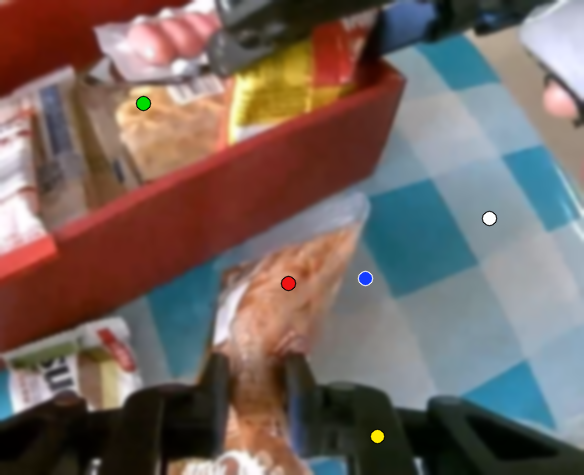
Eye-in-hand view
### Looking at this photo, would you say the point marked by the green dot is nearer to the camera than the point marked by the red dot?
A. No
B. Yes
A

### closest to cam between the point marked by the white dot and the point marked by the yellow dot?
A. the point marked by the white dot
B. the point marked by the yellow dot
B

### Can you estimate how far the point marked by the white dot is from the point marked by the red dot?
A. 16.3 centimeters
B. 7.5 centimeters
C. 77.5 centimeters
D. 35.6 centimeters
A

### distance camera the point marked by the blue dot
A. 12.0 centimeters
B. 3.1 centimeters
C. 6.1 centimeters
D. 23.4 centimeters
D

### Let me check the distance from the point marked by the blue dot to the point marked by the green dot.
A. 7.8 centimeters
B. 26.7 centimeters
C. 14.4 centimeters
C

